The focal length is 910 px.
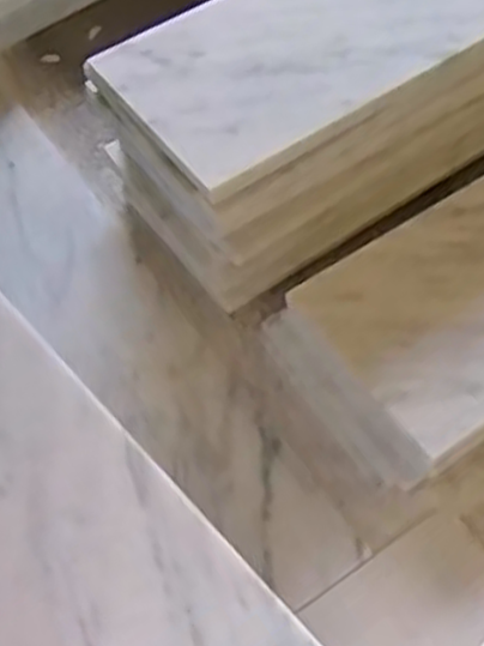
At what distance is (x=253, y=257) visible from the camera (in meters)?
0.65

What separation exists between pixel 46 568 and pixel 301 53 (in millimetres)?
379

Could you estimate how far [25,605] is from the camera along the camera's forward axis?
422 mm

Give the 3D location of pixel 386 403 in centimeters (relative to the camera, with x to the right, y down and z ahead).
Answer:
(9.3, 5.1, 60.0)

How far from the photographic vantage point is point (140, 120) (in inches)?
23.29

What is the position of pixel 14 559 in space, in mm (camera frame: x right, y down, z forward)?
(-108, 112, 439)

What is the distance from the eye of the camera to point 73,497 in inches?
17.96

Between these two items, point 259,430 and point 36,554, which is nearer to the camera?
point 36,554

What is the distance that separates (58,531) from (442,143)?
442 millimetres

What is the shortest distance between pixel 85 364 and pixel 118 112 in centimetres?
19.3

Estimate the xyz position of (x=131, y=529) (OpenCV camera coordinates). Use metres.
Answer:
(-0.054, 0.098, 0.443)

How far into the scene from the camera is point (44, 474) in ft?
1.52

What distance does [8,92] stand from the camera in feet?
2.89

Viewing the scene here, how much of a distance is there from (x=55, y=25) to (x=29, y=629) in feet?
2.10

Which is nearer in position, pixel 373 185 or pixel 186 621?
pixel 186 621

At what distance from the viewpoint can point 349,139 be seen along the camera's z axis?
2.043ft

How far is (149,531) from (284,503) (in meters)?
0.19

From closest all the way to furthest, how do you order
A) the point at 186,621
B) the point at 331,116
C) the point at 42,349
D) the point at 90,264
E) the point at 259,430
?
the point at 186,621 < the point at 42,349 < the point at 331,116 < the point at 259,430 < the point at 90,264

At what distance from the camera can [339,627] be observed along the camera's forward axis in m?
0.58

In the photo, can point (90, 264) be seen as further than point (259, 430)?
Yes

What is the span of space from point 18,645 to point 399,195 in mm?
465

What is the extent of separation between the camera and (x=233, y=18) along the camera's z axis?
629mm

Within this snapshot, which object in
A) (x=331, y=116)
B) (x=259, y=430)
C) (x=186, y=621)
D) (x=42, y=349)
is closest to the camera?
(x=186, y=621)
